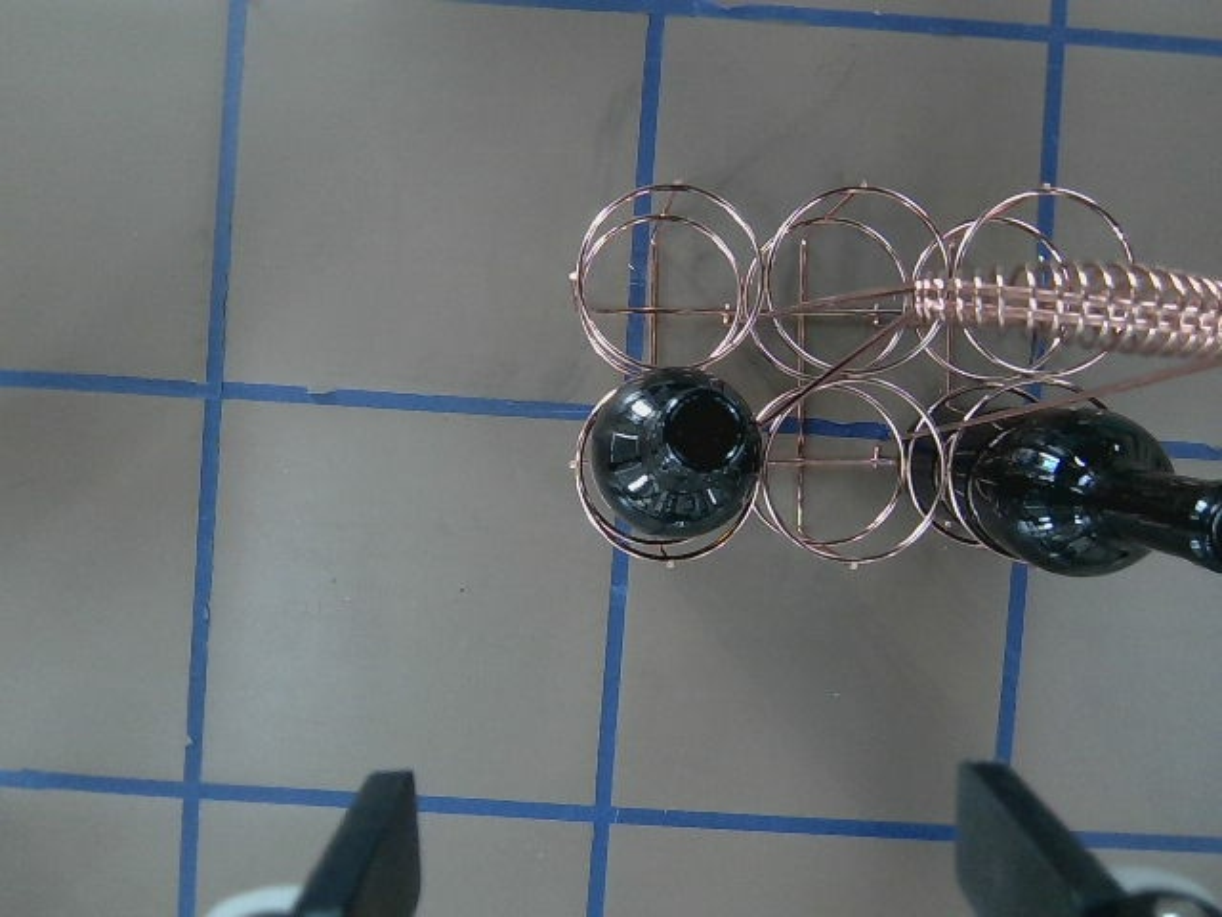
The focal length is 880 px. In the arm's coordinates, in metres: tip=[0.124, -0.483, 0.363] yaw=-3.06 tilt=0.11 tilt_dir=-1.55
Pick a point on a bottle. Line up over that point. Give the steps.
Bottle: at (676, 444)
Where the gripper would land: (634, 570)
Error right in the picture ≈ 0.007 m
Error up in the picture ≈ 0.066 m
Picture right, in the arm's axes = (cos(yaw), sin(yaw)) = (cos(-3.06), sin(-3.06)) = (-0.997, -0.082)
Picture up, in the arm's axes = (-sin(yaw), cos(yaw)) = (0.082, -0.997)
Move = error right × picture right + error up × picture up = 0.007 × (-0.997, -0.082) + 0.066 × (0.082, -0.997) = (-0.002, -0.066) m
Goal = tip + move = (0.124, -0.483) + (-0.002, -0.066) = (0.122, -0.549) m
Length of the move = √((-0.002)² + (-0.066)²) = 0.066 m
Already lined up (within 0.02 m)? 0.066 ≥ 0.02, so no
